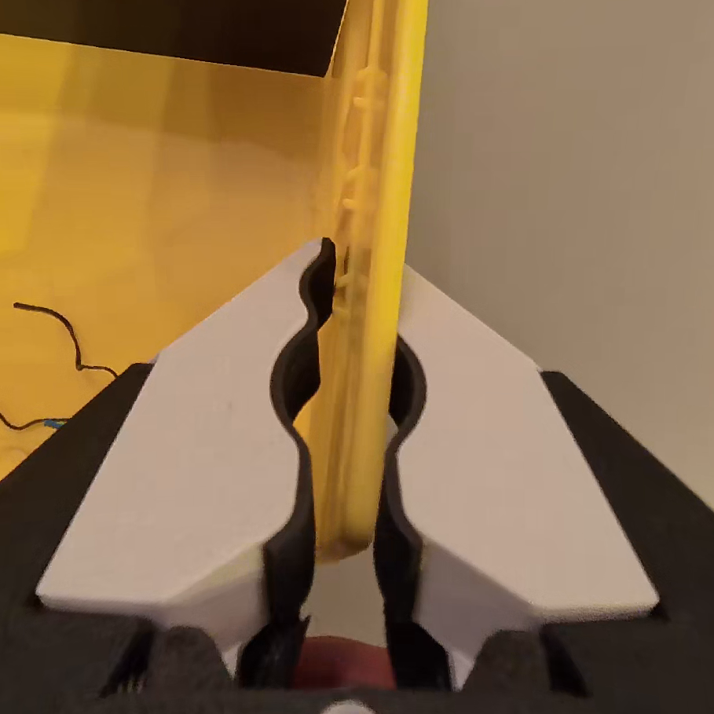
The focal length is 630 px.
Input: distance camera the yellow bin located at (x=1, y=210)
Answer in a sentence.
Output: The camera is 19.4 cm from the yellow bin located at (x=1, y=210).
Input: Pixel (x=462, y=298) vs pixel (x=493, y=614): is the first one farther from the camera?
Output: Yes
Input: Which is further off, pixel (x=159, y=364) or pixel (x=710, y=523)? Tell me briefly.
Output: Pixel (x=159, y=364), by depth.
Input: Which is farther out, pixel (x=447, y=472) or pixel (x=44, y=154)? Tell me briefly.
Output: Pixel (x=44, y=154), by depth.
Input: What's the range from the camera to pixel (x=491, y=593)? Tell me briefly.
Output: Somewhere near 6.8 cm.
